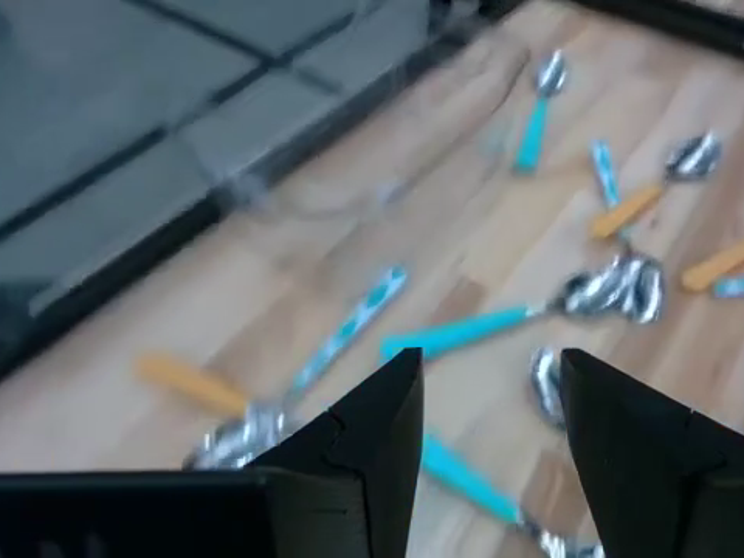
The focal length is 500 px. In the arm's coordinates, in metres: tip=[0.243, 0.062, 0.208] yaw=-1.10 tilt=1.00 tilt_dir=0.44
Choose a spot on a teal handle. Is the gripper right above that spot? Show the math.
Teal handle: pixel (444, 464)
Going straight down, the gripper lands at: (448, 552)
Error right in the image: about -0.003 m
Error up in the image: about 0.047 m
Image right, in the arm's axes = (cos(yaw), sin(yaw)) = (cos(-1.10), sin(-1.10)) = (0.454, -0.891)
Image up, in the arm's axes = (-sin(yaw), cos(yaw)) = (0.891, 0.454)
Move = error right * image right + error up * image up = -0.003 * (0.454, -0.891) + 0.047 * (0.891, 0.454) = (0.041, 0.024) m
New position = tip + move = (0.243, 0.062) + (0.041, 0.024) = (0.284, 0.086) m
Distance to move = sqrt(0.041^2 + 0.024^2) = 0.048 m
Lined up (within 0.02 m)? 0.048 >= 0.02, so no
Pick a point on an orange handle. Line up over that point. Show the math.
Orange handle: pixel (732, 256)
Going straight down, the gripper lands at: (448, 552)
Error right in the image: about 0.237 m
Error up in the image: about 0.218 m
Image right, in the arm's axes = (cos(yaw), sin(yaw)) = (cos(-1.10), sin(-1.10)) = (0.454, -0.891)
Image up, in the arm's axes = (-sin(yaw), cos(yaw)) = (0.891, 0.454)
Move = error right * image right + error up * image up = 0.237 * (0.454, -0.891) + 0.218 * (0.891, 0.454) = (0.302, -0.112) m
New position = tip + move = (0.243, 0.062) + (0.302, -0.112) = (0.545, -0.050) m
Distance to move = sqrt(0.302^2 + (-0.112)^2) = 0.322 m
Lined up already (within 0.02 m)? 0.322 >= 0.02, so no
